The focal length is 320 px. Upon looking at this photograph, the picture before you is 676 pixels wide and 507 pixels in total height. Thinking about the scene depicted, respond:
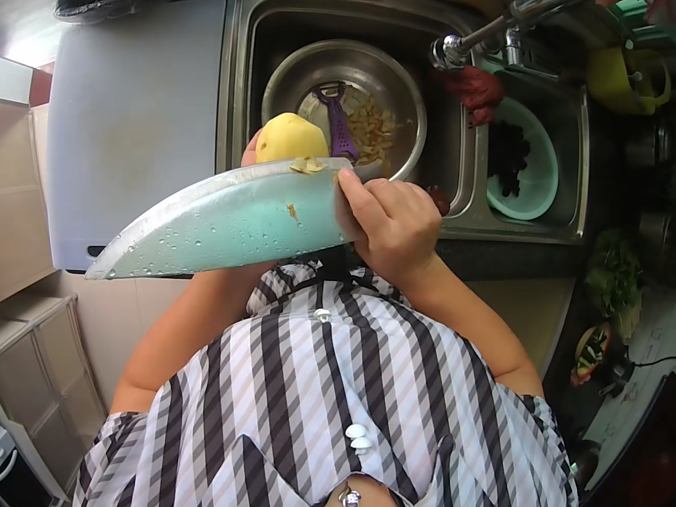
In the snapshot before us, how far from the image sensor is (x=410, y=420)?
7.04 inches

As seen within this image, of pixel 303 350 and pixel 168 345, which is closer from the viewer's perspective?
pixel 303 350

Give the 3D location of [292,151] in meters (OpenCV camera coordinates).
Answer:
(-0.037, -0.087, 0.258)

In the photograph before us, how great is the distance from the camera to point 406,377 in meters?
0.202

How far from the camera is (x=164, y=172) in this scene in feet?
1.288

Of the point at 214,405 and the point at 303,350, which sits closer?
the point at 214,405

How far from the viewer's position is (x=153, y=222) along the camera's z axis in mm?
186

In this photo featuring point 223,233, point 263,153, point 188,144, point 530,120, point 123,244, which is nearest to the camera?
point 123,244

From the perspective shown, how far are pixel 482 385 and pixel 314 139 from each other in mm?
243

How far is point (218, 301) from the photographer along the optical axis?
280 millimetres

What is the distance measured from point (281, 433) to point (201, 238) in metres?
0.137

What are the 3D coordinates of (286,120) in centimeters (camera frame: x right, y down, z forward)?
(-4.2, -11.5, 25.6)

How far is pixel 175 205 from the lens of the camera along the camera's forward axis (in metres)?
0.196

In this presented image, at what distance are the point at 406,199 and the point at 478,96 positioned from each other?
0.358 m

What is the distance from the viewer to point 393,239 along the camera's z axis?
26.4cm

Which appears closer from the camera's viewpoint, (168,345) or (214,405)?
(214,405)

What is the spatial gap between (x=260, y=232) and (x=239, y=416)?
0.129 meters

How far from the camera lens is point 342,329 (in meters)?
0.228

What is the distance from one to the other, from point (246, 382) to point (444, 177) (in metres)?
0.561

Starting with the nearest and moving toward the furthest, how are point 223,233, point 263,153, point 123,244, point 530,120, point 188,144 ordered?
1. point 123,244
2. point 223,233
3. point 263,153
4. point 188,144
5. point 530,120

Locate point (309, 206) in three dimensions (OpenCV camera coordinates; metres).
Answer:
(-0.023, -0.038, 0.255)

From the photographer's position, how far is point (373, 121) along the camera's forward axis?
2.242ft

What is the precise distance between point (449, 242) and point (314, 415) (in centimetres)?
43.5
